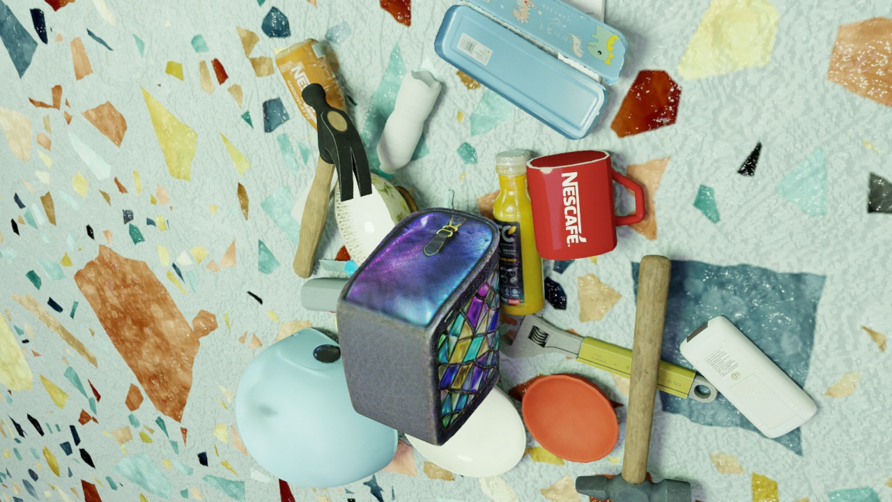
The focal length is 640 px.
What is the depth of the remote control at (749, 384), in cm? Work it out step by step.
Edge pixels: (695, 329), (798, 427)
True size across the view ≈ 14.9 cm
Size in the image = √((798 - 695)² + (427 - 329)²) = 142 px
Distance = focal length × true size / size in the image = 640 × 14.9 / 142 = 67.2 cm
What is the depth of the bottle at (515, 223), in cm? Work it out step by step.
Edge pixels: (509, 151), (524, 315)
True size across the view ≈ 18.9 cm
Size in the image = √((524 - 509)² + (315 - 151)²) = 165 px
Distance = focal length × true size / size in the image = 640 × 18.9 / 165 = 73.3 cm
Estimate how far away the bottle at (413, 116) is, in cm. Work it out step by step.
Edge pixels: (427, 71), (385, 173)
True size across the view ≈ 13.2 cm
Size in the image = √((427 - 385)² + (173 - 71)²) = 110 px
Distance = focal length × true size / size in the image = 640 × 13.2 / 110 = 76.8 cm
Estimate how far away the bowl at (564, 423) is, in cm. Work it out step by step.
Edge pixels: (522, 418), (617, 418)
True size across the view ≈ 11.7 cm
Size in the image = 617 - 522 = 95 px
Distance = focal length × true size / size in the image = 640 × 11.7 / 95 = 78.8 cm
